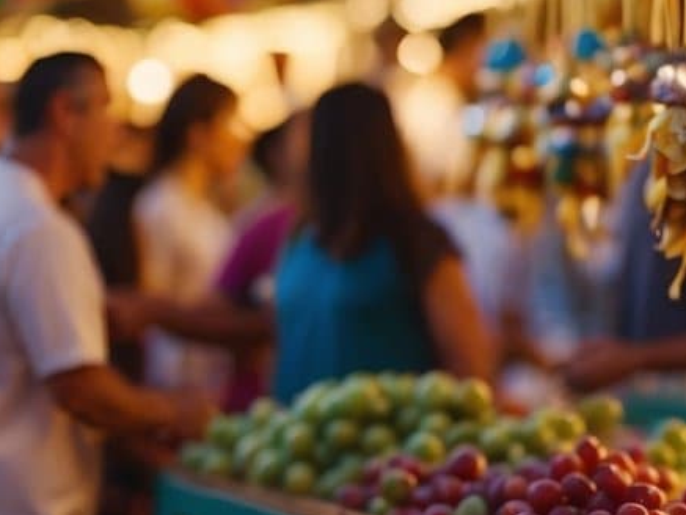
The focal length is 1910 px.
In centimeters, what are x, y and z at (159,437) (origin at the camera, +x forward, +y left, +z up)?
(495, 48, -47)

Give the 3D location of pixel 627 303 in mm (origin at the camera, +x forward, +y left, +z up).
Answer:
(6127, -880, -144)

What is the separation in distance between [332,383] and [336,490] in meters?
0.78

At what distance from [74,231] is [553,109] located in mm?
1237

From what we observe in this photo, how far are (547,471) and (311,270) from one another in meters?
1.66

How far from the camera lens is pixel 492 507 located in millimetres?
3552

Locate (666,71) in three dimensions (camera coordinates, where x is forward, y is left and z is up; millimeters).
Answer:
(3856, -631, 367)

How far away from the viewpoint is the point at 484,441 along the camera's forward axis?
406 cm

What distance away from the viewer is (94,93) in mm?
4452

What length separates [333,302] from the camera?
4997 mm

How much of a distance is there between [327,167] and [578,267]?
4.51 metres

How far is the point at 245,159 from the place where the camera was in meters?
9.02

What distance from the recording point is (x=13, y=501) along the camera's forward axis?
4161 millimetres

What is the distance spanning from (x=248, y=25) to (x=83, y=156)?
8.00 metres

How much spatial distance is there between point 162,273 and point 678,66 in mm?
2944

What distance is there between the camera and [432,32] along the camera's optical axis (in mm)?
10955

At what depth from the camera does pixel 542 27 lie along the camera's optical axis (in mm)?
7845

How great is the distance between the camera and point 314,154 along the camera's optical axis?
4.97m
